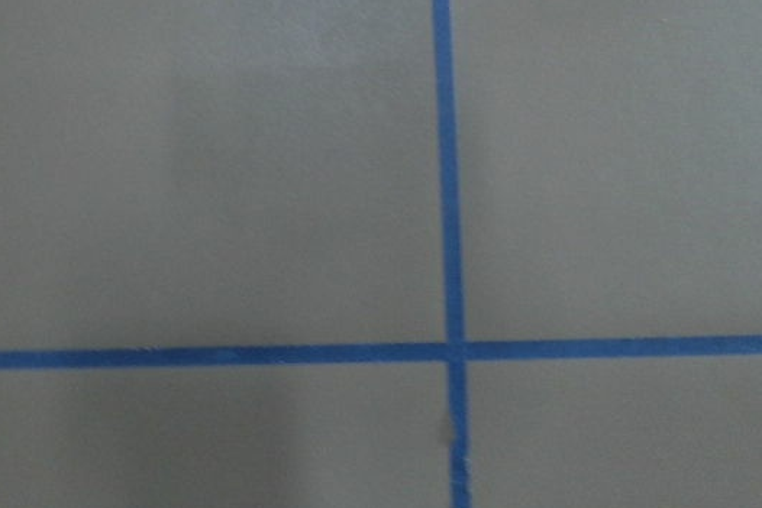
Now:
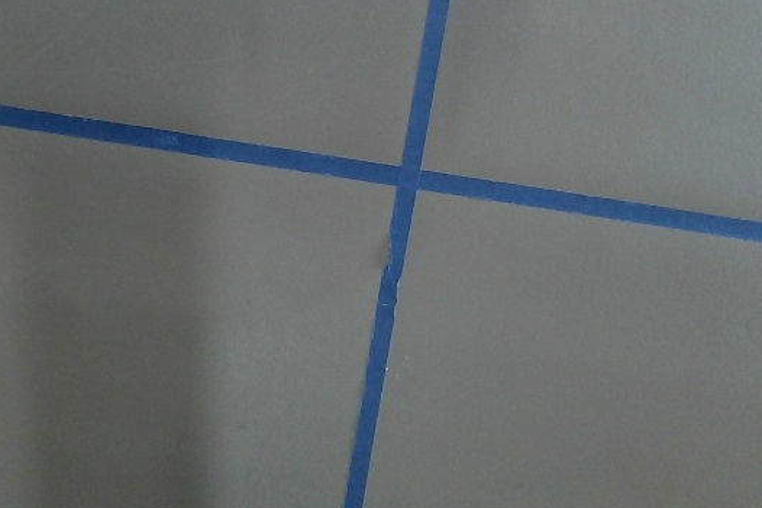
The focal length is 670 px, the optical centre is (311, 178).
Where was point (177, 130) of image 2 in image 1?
[235, 344]
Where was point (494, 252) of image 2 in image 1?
[554, 411]
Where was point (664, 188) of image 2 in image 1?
[701, 319]
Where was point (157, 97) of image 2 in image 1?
[213, 316]
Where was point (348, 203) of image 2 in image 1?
[404, 385]
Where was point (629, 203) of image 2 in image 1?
[672, 339]
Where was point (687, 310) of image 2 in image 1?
out of view
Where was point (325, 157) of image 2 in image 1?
[373, 345]
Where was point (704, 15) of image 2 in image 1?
[690, 154]
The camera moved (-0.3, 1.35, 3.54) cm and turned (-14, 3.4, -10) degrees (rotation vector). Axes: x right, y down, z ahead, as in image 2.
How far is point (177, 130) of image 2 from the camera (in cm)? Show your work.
In image 1: (235, 344)
Lens distortion: small
With the camera's turn undone = (235, 344) rotated by (14, -3.4, 10) degrees = (184, 160)
Shift in y = 160 - 130 = 30 px
Pixels from centre = 160 - 178 = -18 px
Depth = (focal length * move down - pixels from centre * move ahead) / shift = (670 * 1.35 - (-18) * 3.54) / 30 = (904.5 - (-63.72)) / 30 = 968.22 / 30 = 32.3 cm
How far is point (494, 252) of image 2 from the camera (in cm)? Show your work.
In image 1: (554, 411)
Lens distortion: small
With the camera's turn undone = (554, 411) rotated by (14, -3.4, 10) degrees = (471, 269)
Shift in x = 471 - 494 = -23 px
Pixels from centre = 471 - 311 = 160 px
Depth = (focal length * move right - pixels from centre * move ahead) / shift = (670 * (-0.3) - 160 * 3.54) / (-23) = (-201 - 566.4) / (-23) = -767.4 / (-23) = 33.4 cm
